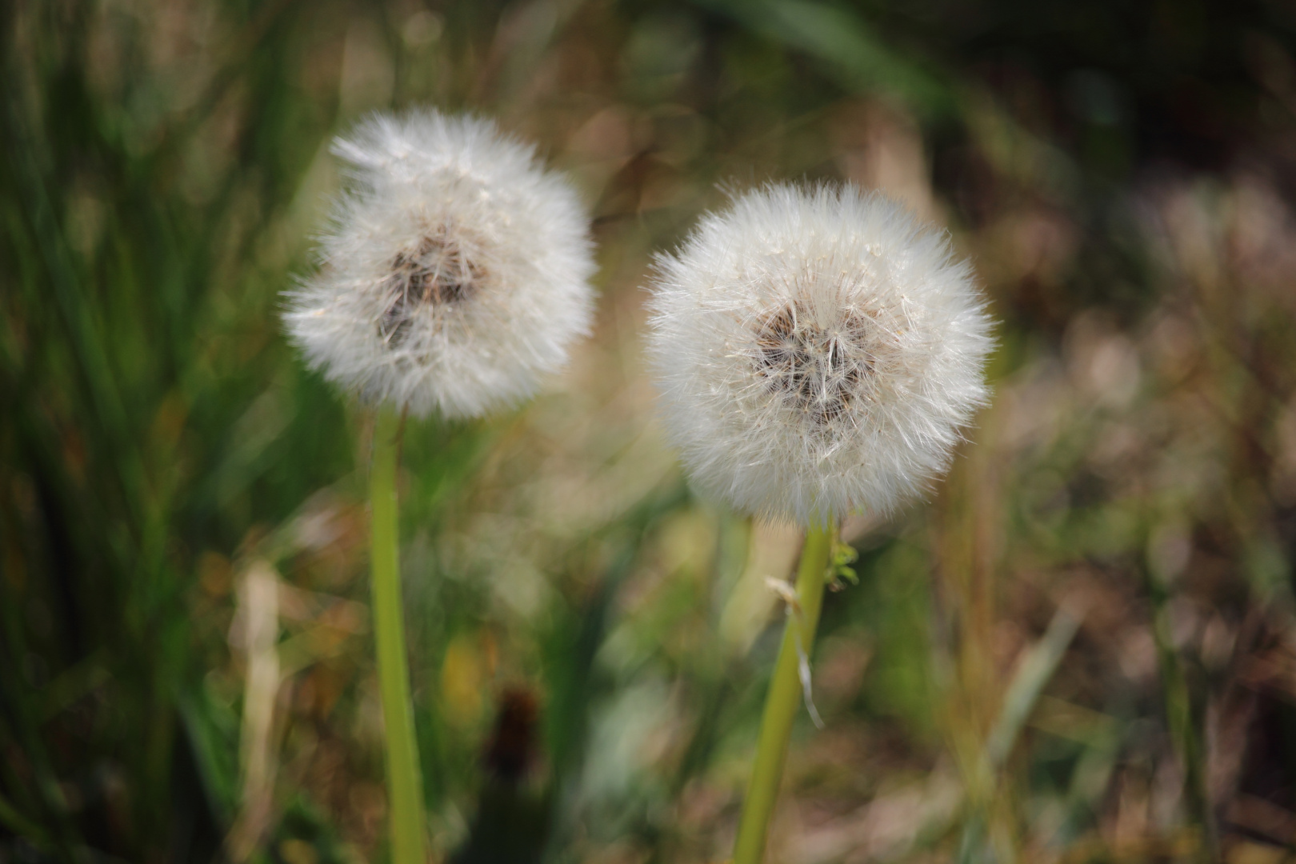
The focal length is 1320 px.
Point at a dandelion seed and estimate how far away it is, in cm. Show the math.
Location: (815, 353)
Endpoints: (689, 238), (945, 466)
Span in the image = √((945 - 689)² + (466 - 238)²) = 343 px
Real span ≈ 4.0 cm
Distance = focal length · real span / span in the image = 1320 · 4.0 / 343 = 15.4 cm
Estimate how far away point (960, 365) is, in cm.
15.5
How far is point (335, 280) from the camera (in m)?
0.17
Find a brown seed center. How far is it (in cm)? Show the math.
Location: (814, 362)
Endpoints: (763, 319), (857, 398)
Span in the image = √((857 - 763)² + (398 - 319)²) = 123 px
Real span ≈ 1.4 cm
Distance = focal length · real span / span in the image = 1320 · 1.4 / 123 = 15.0 cm
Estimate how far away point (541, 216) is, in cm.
17.8
